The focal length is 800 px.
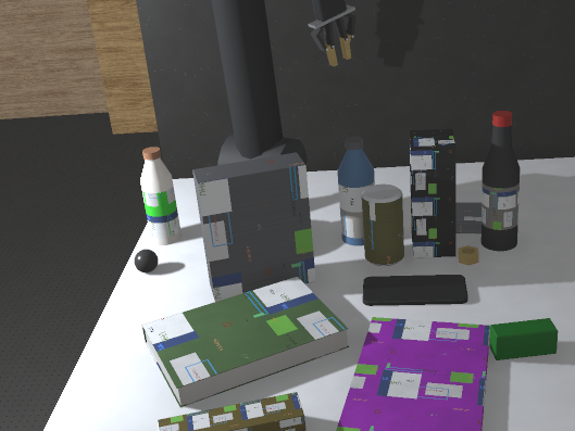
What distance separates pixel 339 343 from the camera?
111.2cm

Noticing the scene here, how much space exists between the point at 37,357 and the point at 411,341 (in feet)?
5.720

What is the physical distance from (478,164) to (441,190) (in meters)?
0.421

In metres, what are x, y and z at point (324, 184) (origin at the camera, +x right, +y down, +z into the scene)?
(0.076, -0.064, 1.634)

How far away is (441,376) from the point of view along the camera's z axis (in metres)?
1.023

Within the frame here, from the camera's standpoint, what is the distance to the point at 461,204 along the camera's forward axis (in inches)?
56.35

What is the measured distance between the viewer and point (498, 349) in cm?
105.0

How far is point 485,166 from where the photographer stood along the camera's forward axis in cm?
128.1

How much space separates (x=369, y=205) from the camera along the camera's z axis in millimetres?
1270

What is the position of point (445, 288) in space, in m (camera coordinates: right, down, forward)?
(0.241, 0.112, 1.219)

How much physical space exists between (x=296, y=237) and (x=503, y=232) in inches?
13.68

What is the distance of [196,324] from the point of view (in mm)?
1152

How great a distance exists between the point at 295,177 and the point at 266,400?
0.363 m

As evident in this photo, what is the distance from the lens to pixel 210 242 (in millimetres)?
1216

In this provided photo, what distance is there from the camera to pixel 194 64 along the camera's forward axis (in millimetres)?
1632

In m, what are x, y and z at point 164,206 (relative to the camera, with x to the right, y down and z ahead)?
(-0.216, -0.015, 1.421)

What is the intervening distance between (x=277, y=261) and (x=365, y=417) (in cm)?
35.4
